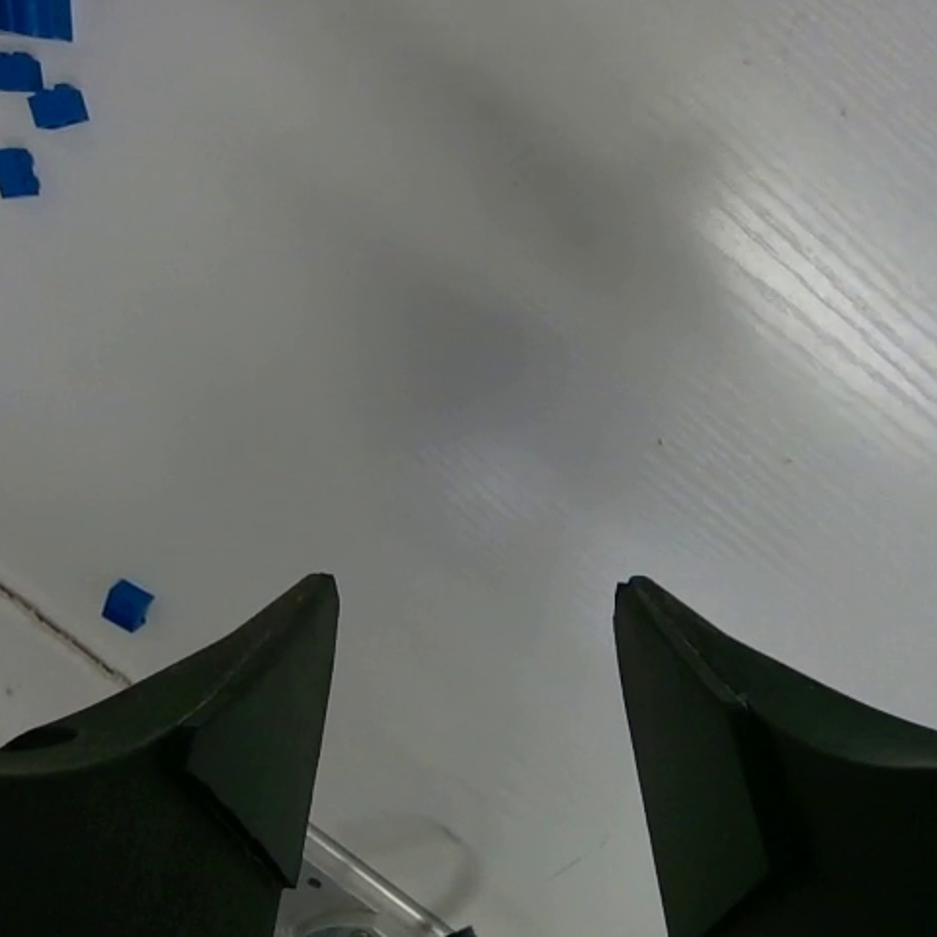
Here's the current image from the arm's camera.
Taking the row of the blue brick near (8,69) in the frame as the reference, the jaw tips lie below it.
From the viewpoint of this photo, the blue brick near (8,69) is 25.2 cm away.
